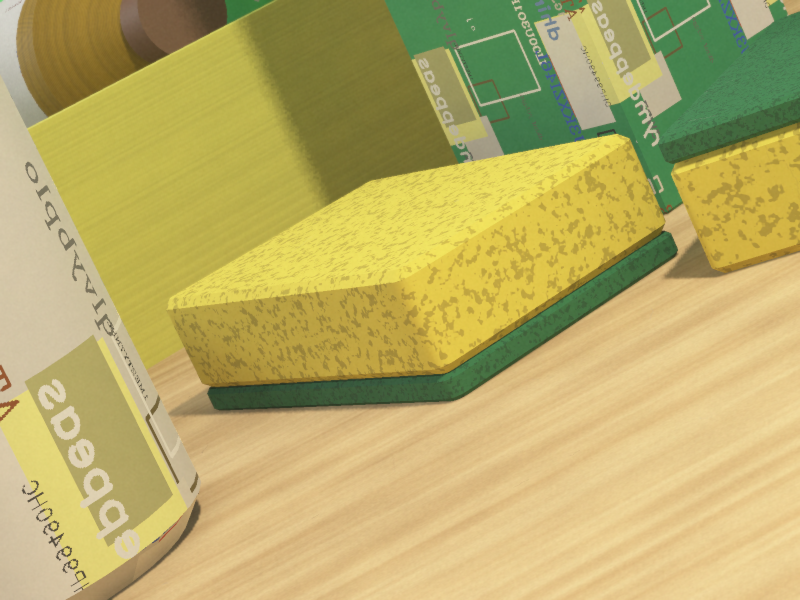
* **direct distance the point at (794, 77)–the sponge located at (425, 280):** 8.7 centimeters
* **proximity winner the point at (440, 227) vs the point at (6, 52):** the point at (440, 227)
* **less depth (the sponge located at (425, 280) vs the point at (261, 159)):** the sponge located at (425, 280)
* **depth at the point at (207, 273):** 68.7 centimeters
* **depth of the point at (794, 77):** 49.2 centimeters
* **the point at (533, 298) z-depth:** 50.9 centimeters
